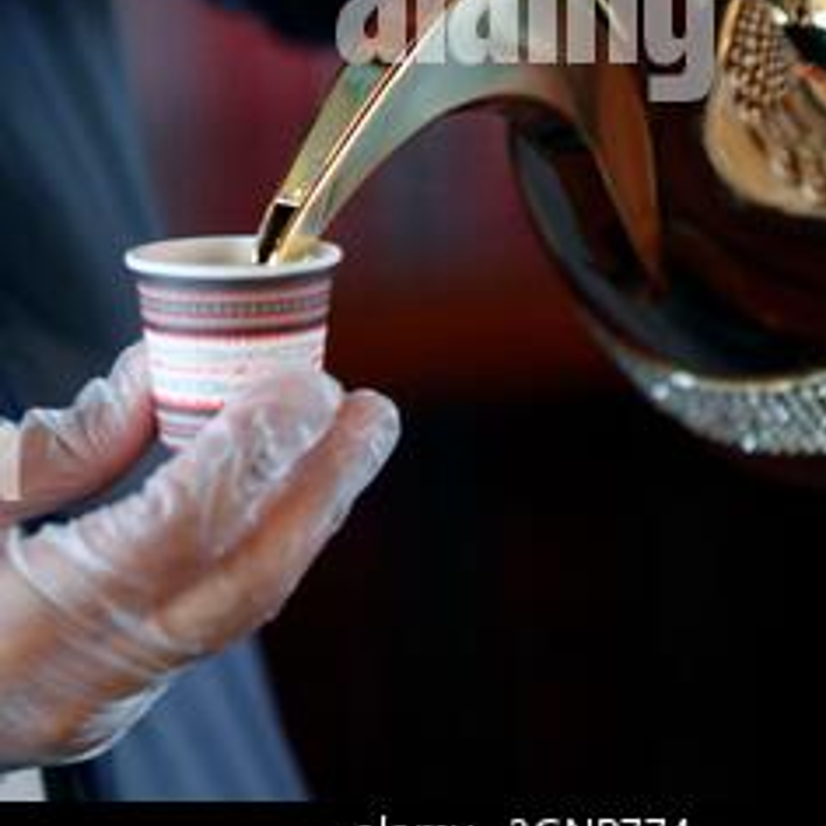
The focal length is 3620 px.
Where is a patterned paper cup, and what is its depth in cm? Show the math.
Location: (225, 320)
Opposite edges: (152, 369), (341, 250)
Apparent size = √((341 − 152)² + (369 − 250)²) = 223 px
True size ≈ 5.7 cm
Distance = focal length × true size ÷ apparent size = 3620 × 5.7 ÷ 223 = 92.5 cm
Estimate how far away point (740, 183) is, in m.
1.082
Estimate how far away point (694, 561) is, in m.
1.330
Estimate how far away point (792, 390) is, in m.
1.120
